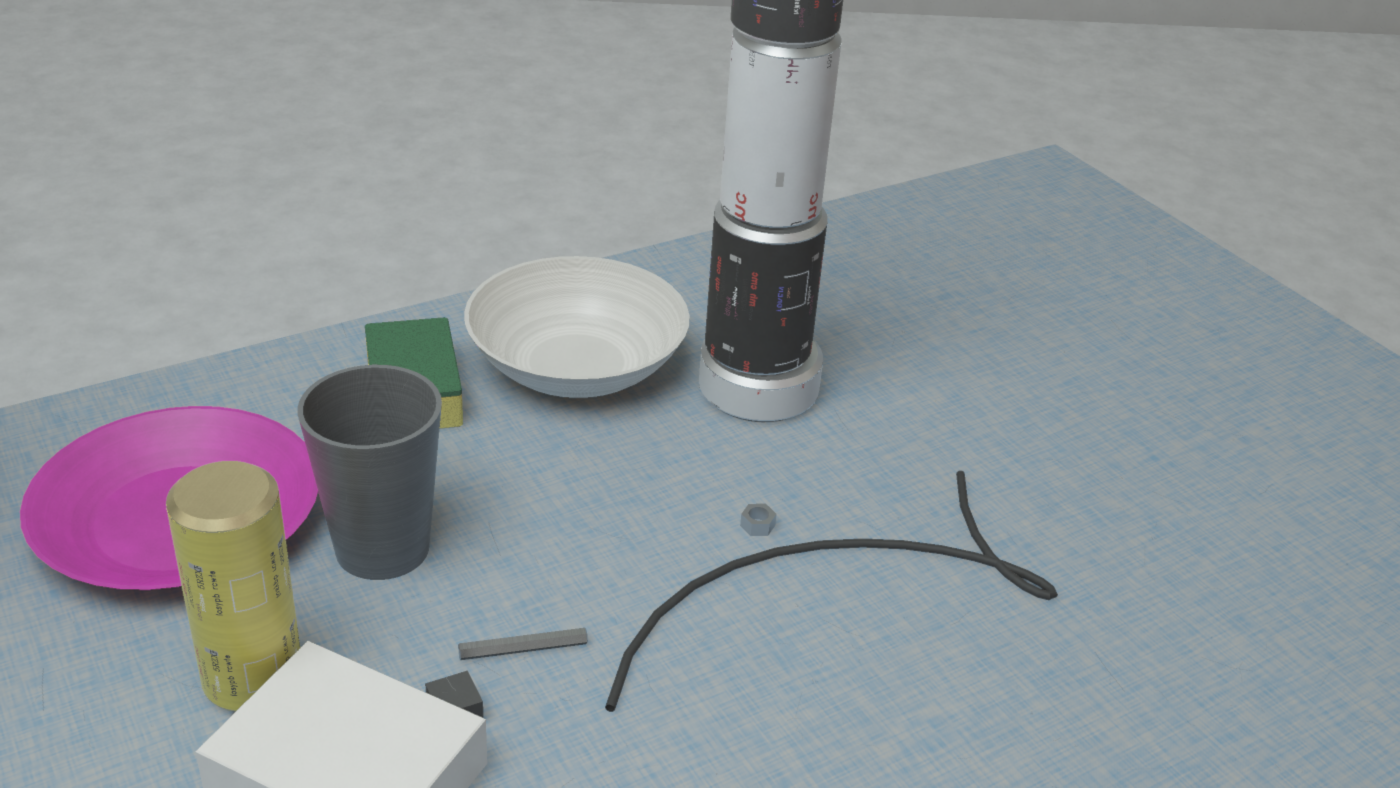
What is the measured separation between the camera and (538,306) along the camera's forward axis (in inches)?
43.21

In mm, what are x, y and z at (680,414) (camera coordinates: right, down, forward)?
(-13, 14, 1030)

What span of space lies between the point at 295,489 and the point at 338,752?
230 mm

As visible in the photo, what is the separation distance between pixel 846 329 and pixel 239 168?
192.6 centimetres

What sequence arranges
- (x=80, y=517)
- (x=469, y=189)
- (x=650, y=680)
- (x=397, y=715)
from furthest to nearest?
(x=469, y=189)
(x=80, y=517)
(x=650, y=680)
(x=397, y=715)

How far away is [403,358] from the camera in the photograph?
1008 mm

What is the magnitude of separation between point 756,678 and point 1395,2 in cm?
338.9

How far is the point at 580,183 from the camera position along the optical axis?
2788mm

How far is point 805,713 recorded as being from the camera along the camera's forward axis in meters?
0.816

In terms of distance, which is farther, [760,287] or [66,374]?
[66,374]

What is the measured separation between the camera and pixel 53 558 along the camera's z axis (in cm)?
84.8

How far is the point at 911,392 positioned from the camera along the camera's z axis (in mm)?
1067

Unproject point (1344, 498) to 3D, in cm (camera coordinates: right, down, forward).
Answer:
(42.9, 7.0, 99.7)

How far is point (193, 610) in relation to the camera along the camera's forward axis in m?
0.754

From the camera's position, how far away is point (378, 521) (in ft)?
2.781

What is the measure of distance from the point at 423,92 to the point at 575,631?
2.394 meters

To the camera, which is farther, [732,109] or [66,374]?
[66,374]
